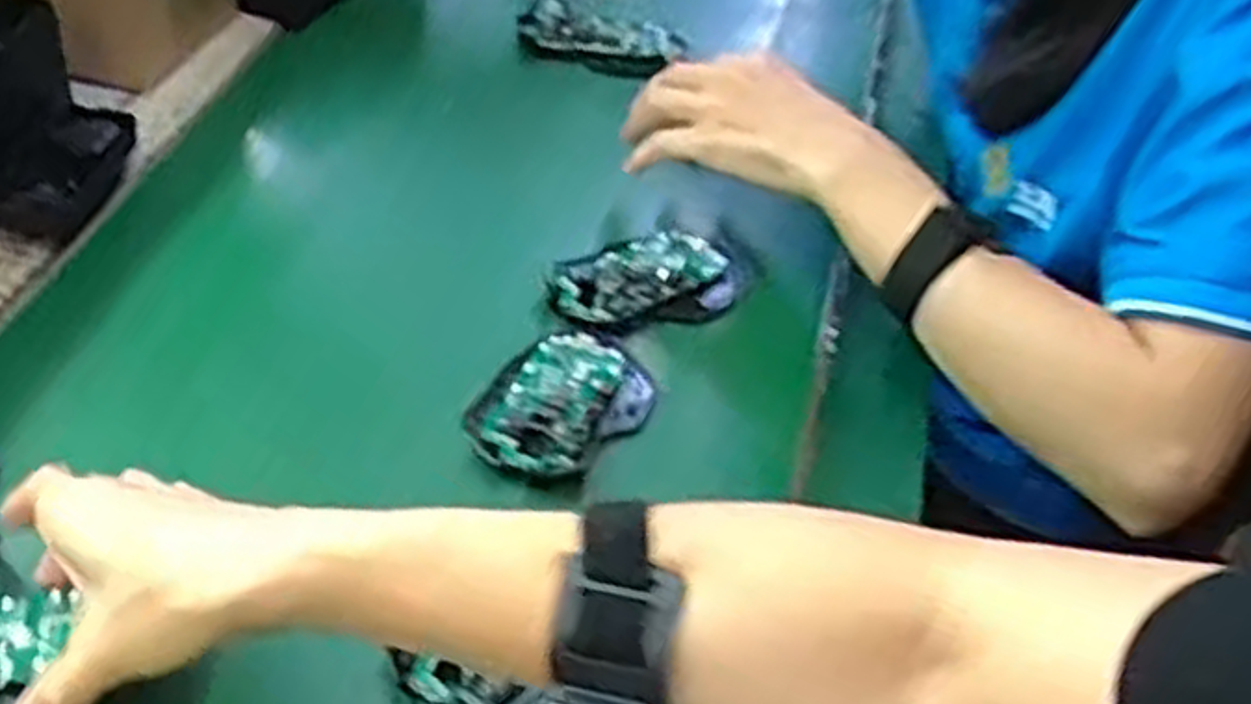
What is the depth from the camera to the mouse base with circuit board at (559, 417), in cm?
65.4
